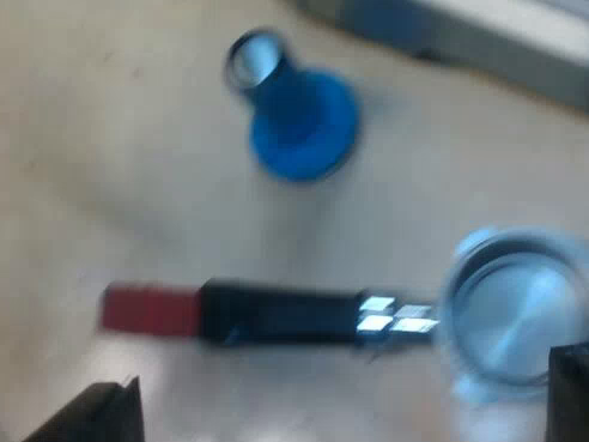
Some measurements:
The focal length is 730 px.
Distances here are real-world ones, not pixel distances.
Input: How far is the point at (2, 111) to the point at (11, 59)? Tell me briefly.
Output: Roughly 3.0 centimeters.
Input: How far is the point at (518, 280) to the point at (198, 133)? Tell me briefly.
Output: Roughly 16.8 centimeters.
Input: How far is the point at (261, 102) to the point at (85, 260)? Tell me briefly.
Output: Roughly 13.4 centimeters.
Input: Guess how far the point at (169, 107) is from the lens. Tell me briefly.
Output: Roughly 36.4 centimeters from the viewpoint.
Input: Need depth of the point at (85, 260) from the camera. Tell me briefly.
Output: Somewhere near 35.9 centimeters.
